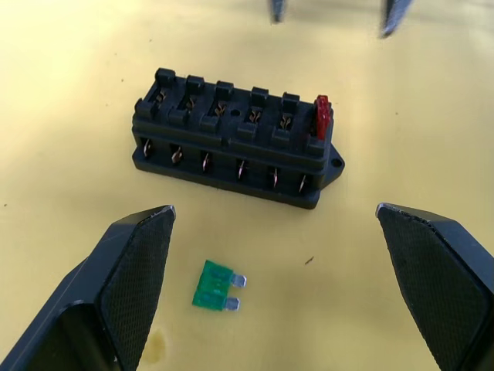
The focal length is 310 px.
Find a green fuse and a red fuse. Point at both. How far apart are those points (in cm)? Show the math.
Green fuse: pixel (214, 287), depth: about 12.2 cm
Red fuse: pixel (321, 117), depth: about 13.5 cm
Offset in the image plane: about 8.5 cm
Depth offset = 13.5 - 12.2 = 1.3 cm
Straight-line distance = sqrt(offset in the image plane^2 + depth offset^2) = sqrt(8.5^2 + 1.3^2) = 8.6 cm
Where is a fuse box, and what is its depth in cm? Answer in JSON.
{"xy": [235, 146], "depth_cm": 13.8}
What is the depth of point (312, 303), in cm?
12.0
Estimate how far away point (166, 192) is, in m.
0.15
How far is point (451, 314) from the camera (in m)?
0.07
